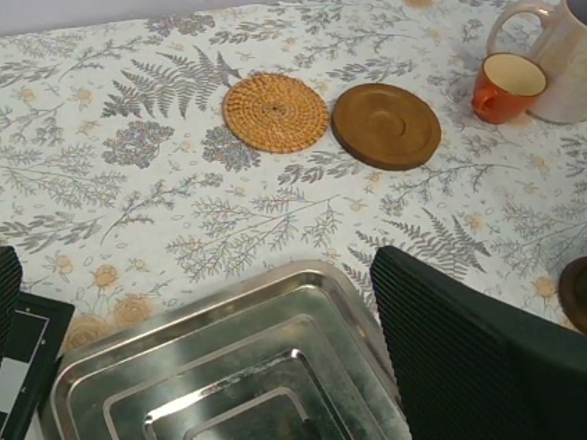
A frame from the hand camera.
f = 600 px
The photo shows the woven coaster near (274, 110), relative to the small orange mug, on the left.
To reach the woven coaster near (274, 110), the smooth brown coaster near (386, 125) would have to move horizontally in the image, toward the left.
